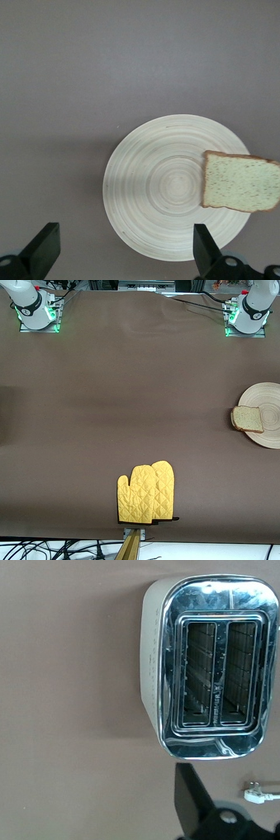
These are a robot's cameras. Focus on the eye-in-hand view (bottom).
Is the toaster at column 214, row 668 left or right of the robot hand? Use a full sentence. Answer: The lateral correction needed for the toaster at column 214, row 668 is to the right.
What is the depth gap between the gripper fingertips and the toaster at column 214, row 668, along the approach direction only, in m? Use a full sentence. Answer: The gripper's remaining advance to be level with the toaster at column 214, row 668 is 0.251m.
